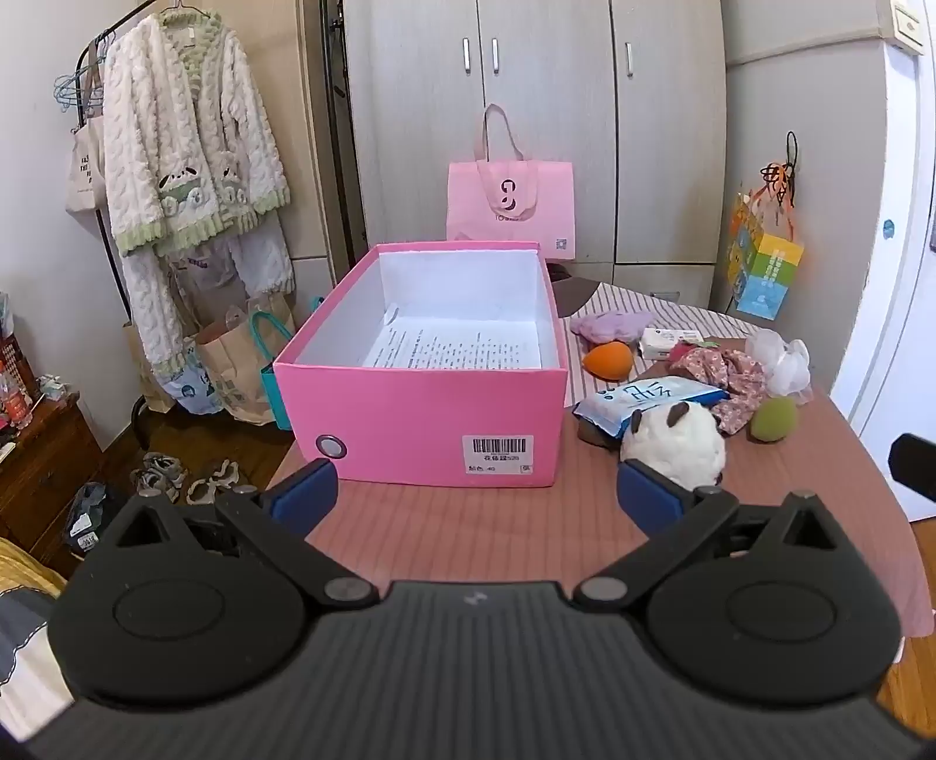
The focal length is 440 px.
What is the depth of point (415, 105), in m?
0.99
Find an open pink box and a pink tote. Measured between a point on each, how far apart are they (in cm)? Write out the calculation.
Open pink box: at (422, 404), depth ≈ 28.8 cm
Pink tote: at (509, 202), depth ≈ 102.1 cm
Offset across the image ≈ 43.6 cm
Depth offset = 102.1 - 28.8 = 73.3 cm
Straight-line distance = sqrt(offset across the image^2 + depth offset^2) = sqrt(43.6^2 + 73.3^2) = 85.3 cm
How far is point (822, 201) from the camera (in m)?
0.63
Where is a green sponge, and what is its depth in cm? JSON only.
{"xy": [774, 418], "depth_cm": 33.4}
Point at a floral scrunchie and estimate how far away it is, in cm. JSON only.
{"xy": [732, 375], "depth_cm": 37.1}
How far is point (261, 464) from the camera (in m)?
1.28
